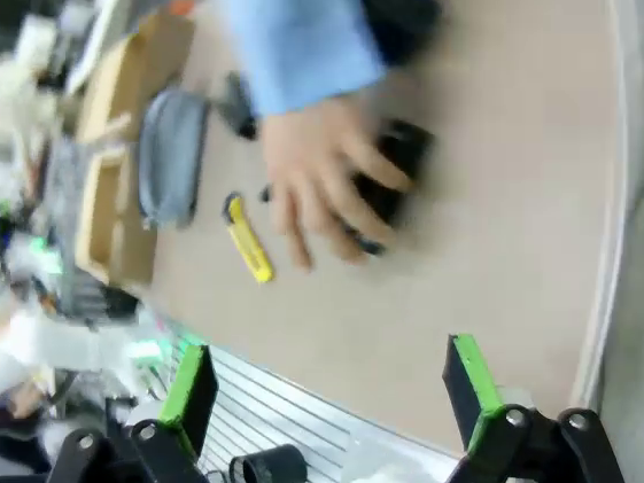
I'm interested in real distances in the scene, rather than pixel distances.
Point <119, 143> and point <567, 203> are thirty inches apart.
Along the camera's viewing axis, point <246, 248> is twenty-one inches out.
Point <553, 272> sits eleven inches from the camera.
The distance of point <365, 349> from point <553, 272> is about seven inches.
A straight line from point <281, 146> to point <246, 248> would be nine inches long.
